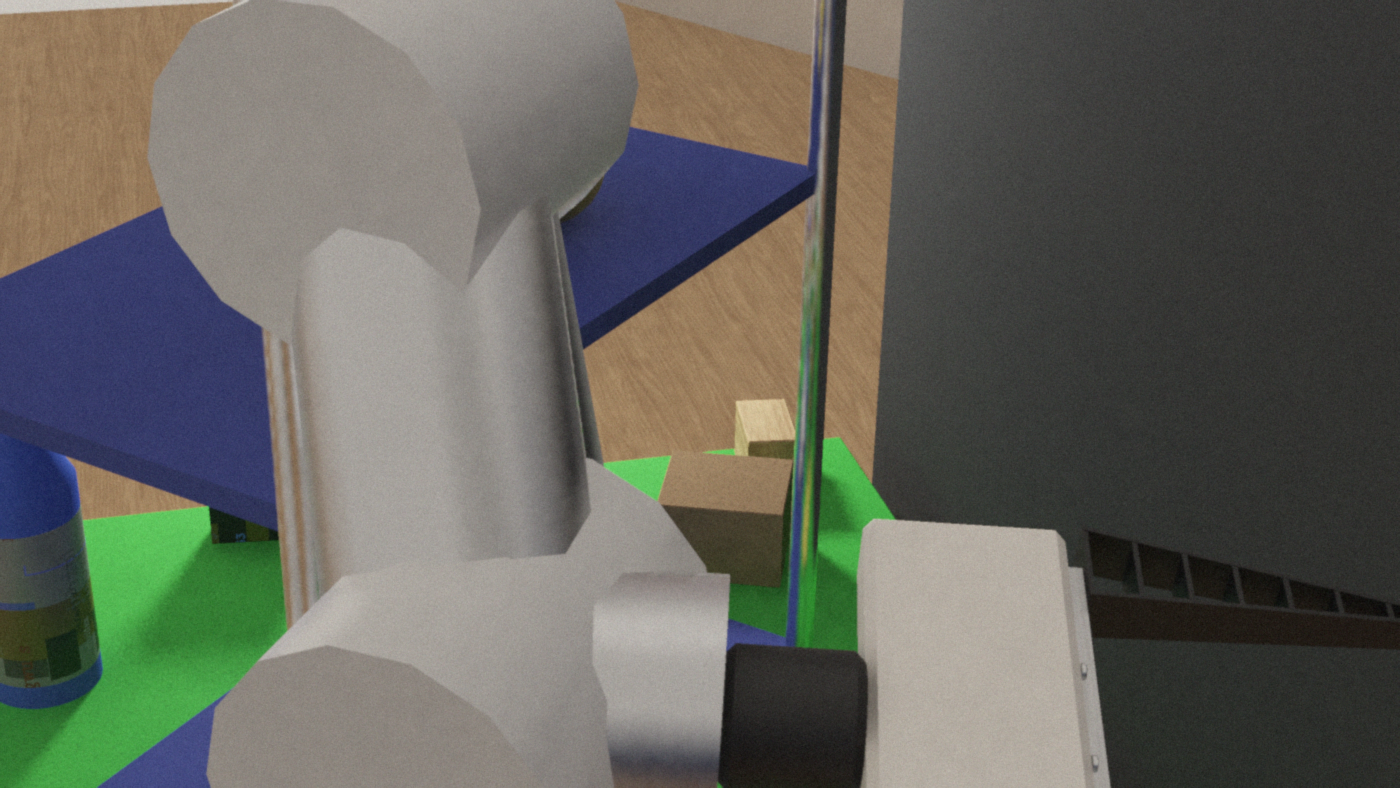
- What's the camera's distance to the box seen at x=732, y=512?
[A] 2126 mm [B] 1315 mm
- B
- Work out how far the surface at x=9, y=526 is from the box seen at x=732, y=512.
[A] 106 mm [B] 439 mm [C] 215 mm
- B
- what depth is the surface at x=586, y=6 at
[A] 635 mm [B] 417 mm
- A
